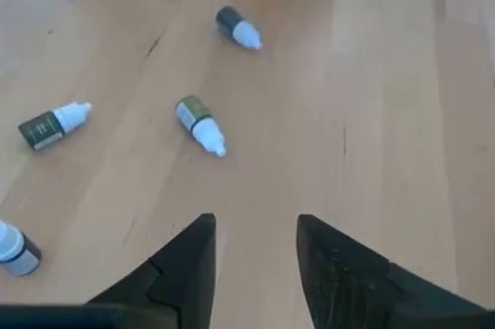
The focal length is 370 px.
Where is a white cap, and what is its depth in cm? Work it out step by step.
Pixel: (246, 35)
Endpoints: (236, 25), (259, 48)
Apparent size = sqrt((259 - 236)**2 + (48 - 25)**2) = 33 px
Physical size ~ 2.6 cm
Distance = focal length * physical size / apparent size = 370 * 2.6 / 33 = 29.2 cm
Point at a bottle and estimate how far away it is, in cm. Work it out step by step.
Pixel: (46, 128)
Endpoints: (25, 138), (92, 108)
Apparent size = sqrt((92 - 25)**2 + (138 - 108)**2) = 73 px
Physical size ~ 4.7 cm
Distance = focal length * physical size / apparent size = 370 * 4.7 / 73 = 23.8 cm
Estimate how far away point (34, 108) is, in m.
0.263
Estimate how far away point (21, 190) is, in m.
0.230
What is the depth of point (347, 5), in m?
0.347
